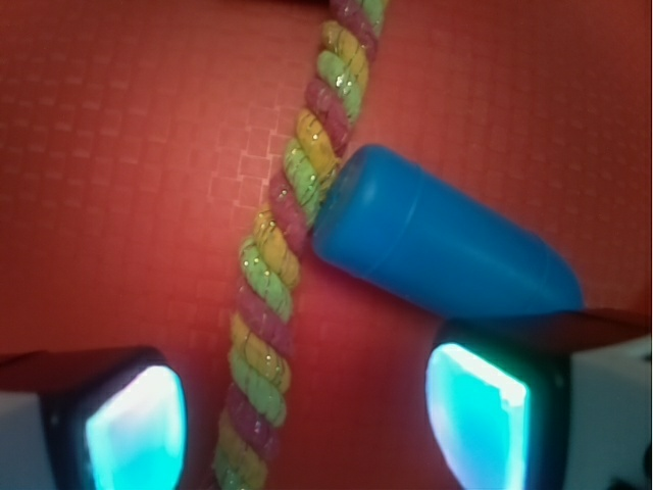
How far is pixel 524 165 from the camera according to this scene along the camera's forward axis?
11.6 cm

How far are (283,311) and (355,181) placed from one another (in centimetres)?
4.2

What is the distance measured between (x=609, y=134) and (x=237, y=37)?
5.65 inches

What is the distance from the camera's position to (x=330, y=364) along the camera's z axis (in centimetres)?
11.0

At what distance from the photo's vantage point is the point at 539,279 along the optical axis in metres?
0.085

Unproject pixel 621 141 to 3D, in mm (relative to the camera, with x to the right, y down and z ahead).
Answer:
(123, -43, 120)

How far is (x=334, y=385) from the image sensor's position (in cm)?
11.0

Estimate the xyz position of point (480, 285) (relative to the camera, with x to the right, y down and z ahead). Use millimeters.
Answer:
(43, 9, 85)

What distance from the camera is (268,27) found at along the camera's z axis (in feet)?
0.356

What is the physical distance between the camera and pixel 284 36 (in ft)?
0.357

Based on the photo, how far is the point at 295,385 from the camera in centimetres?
10.9

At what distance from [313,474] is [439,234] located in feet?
0.295

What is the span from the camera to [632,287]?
12.0 centimetres

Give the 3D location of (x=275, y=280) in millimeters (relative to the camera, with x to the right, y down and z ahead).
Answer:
(-9, 8, 93)

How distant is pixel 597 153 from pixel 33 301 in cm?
20.7

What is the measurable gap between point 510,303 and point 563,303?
1.6 cm

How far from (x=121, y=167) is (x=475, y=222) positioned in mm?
105

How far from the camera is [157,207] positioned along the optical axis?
106 millimetres
